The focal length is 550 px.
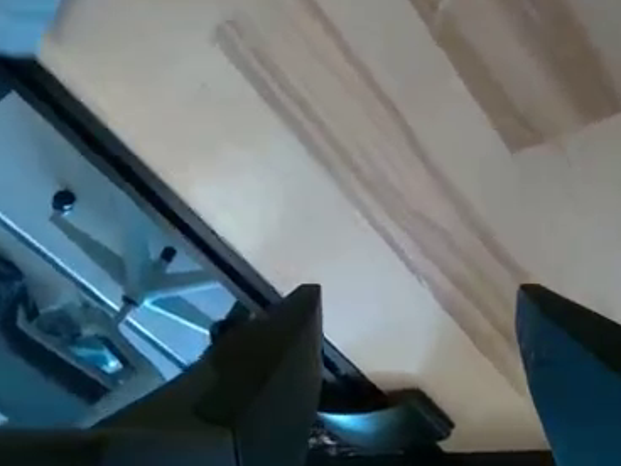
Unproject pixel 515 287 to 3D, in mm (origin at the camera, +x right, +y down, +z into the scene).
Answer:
(55, 15, 141)

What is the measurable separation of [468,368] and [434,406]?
0.03 metres

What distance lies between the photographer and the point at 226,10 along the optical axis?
11.7 centimetres

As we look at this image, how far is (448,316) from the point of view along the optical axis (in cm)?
16.1

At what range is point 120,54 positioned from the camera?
0.454ft

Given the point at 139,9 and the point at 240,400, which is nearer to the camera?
the point at 240,400

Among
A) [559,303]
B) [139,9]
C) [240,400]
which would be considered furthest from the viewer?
[139,9]

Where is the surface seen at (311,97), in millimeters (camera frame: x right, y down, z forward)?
(1, -31, 124)

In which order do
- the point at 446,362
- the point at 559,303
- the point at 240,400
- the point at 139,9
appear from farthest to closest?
the point at 446,362 > the point at 139,9 > the point at 559,303 > the point at 240,400

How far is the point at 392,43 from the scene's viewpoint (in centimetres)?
10.7

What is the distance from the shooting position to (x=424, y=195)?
13.1 centimetres

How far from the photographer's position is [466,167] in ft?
0.40

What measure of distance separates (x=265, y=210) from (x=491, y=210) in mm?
64

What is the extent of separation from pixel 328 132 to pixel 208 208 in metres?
0.05

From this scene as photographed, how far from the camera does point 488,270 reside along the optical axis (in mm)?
140

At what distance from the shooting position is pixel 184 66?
13.3cm

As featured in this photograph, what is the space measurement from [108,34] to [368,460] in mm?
191

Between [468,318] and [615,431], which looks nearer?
[615,431]

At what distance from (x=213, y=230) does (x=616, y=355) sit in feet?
0.42

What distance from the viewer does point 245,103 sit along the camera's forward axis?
13.3 centimetres

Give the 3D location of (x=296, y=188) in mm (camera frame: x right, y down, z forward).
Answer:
(-3, -12, 147)

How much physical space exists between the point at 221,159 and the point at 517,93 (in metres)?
0.08
